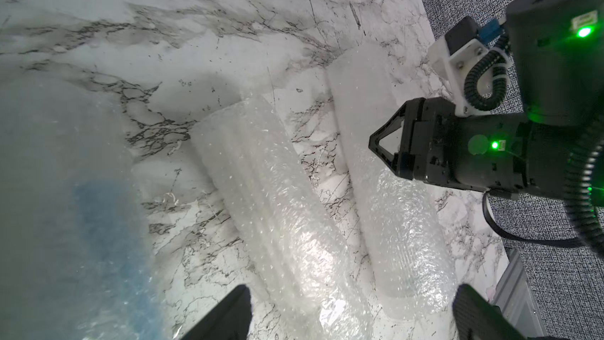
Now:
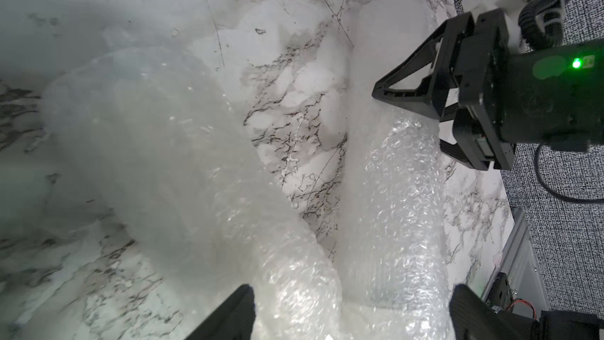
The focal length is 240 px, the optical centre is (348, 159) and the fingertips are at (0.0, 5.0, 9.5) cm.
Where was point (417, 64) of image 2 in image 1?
[393, 127]
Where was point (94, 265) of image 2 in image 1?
[191, 228]
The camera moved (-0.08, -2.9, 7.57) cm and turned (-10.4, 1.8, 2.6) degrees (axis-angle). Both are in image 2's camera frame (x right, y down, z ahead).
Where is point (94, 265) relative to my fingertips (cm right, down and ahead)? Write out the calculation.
Match in image 1: (191, 228)
Lens distortion: small
With the camera's turn undone = (191, 228) rotated by (10.4, -1.8, -2.6) degrees = (188, 191)
Shift in x = 188 - 94 = 94 px
Pixels from centre = 188 - 348 = -160 px
Depth = (focal length × move right - pixels from centre × move ahead) / shift = (240 × (-0.08) - (-160) × 7.57) / 94 = (-19.2 - (-1211.2)) / 94 = 1192 / 94 = 12.7 cm
Right of the camera ≈ -13.6 cm
Down from the camera ≈ 5.3 cm
From the fingertips = (right, down, depth) - fingertips = (-13.6, 5.3, 12.7) - (0.0, 5.0, 9.5) = (-13.6, 0.3, 3.2) cm
Is that point where the fingertips would close? no
